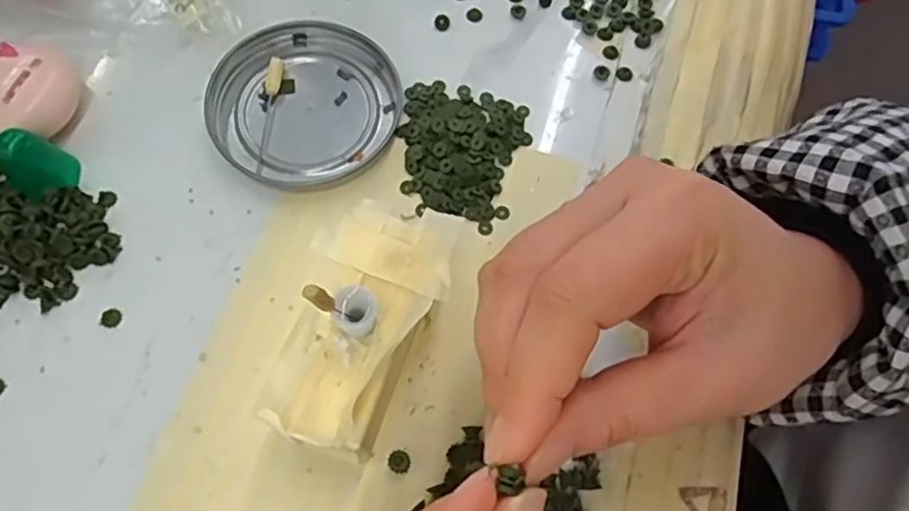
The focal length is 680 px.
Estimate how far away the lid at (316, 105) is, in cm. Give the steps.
Endpoints: (203, 105), (404, 105)
Real size ~ 8.5 cm
Size in pixels = 404 - 203 = 201 px
Distance = focal length * real size / size in pixels = 680 * 8.5 / 201 = 28.8 cm
